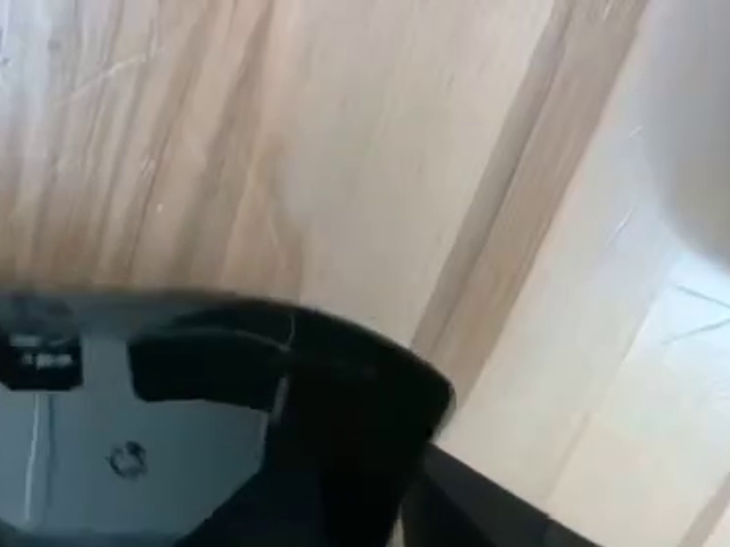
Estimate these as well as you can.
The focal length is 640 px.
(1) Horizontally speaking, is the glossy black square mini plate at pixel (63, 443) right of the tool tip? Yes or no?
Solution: No
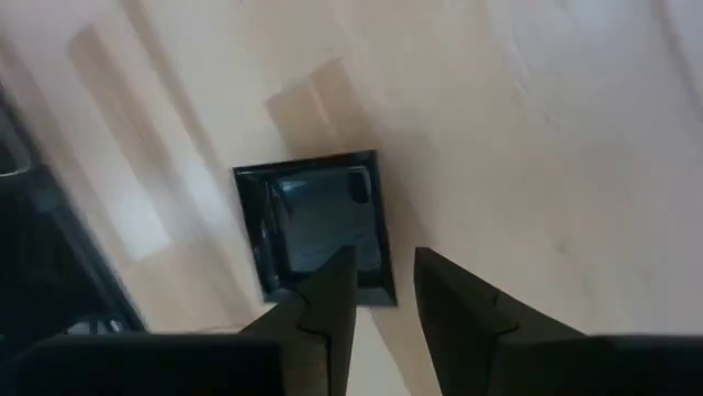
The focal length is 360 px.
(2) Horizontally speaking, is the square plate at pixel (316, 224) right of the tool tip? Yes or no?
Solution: No
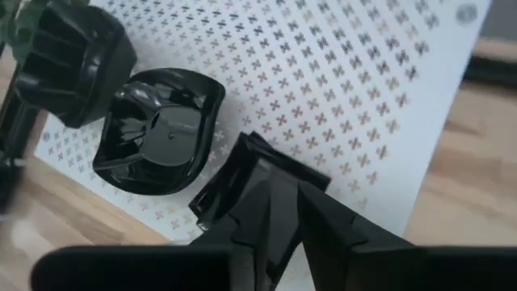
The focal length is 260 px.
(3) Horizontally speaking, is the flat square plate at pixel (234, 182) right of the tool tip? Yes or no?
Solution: No
